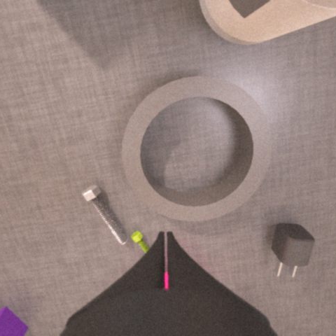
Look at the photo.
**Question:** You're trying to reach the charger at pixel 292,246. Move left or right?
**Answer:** right

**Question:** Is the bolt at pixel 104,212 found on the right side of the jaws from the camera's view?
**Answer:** no

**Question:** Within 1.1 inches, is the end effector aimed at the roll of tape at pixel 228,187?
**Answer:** no

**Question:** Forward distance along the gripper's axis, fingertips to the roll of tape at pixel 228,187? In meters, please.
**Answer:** about 0.072 meters

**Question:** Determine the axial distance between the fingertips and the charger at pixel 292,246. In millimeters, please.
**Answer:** about 64 millimeters

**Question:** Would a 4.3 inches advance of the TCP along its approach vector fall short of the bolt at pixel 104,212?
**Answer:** no

